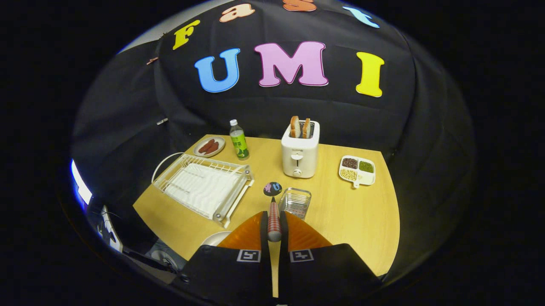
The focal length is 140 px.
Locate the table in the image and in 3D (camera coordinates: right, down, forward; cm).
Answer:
(349, 212), at (22.1, 18.8, 35.1)

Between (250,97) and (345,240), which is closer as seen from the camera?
(345,240)

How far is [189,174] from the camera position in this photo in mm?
552

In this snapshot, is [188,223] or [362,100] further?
[362,100]

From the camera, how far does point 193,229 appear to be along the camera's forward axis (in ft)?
1.14

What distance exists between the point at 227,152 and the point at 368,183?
2.168ft

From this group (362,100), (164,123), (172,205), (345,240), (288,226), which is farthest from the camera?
(164,123)

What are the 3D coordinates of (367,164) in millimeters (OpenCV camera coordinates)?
(372, 26, 482)

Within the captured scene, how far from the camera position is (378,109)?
544 millimetres

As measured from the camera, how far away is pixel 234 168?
56.3 centimetres

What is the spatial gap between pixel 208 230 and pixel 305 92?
0.77 meters

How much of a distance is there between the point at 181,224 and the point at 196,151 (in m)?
0.48

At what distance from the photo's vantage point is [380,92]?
0.48 m

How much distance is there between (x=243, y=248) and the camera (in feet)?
0.24

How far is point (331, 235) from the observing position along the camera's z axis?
30.3 centimetres

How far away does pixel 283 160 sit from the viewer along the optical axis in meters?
0.48

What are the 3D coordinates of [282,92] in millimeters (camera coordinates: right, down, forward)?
(29, -376, 624)

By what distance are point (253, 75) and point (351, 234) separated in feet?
2.77
